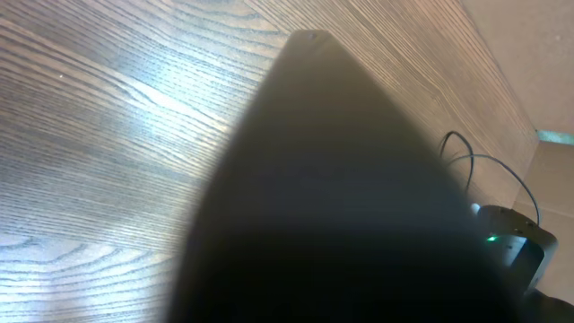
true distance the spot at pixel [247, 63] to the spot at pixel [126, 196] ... 186 millimetres.
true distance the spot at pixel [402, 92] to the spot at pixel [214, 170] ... 340 millimetres.
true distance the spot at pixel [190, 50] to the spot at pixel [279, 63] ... 104 millimetres.
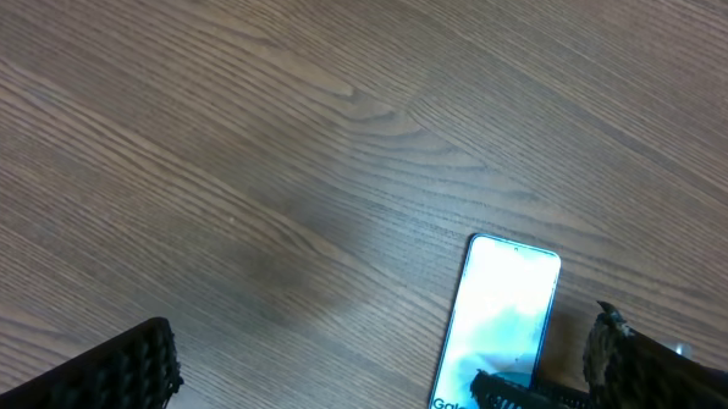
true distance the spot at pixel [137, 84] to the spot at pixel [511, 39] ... 322 millimetres.
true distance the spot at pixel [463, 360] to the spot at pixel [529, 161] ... 181 millimetres.
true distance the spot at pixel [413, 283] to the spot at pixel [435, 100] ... 158 millimetres.
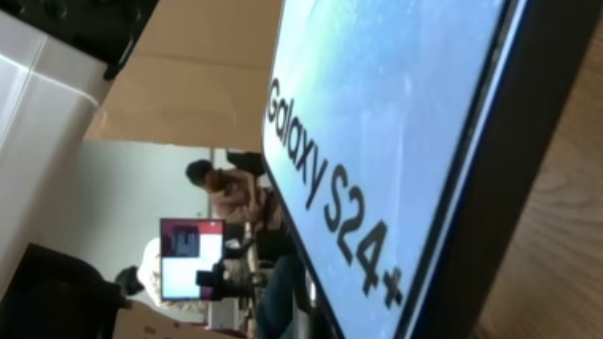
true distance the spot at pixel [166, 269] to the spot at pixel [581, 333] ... 3202 millimetres.
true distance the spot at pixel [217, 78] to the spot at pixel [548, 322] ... 688 millimetres.
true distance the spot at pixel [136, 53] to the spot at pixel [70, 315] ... 678 millimetres.
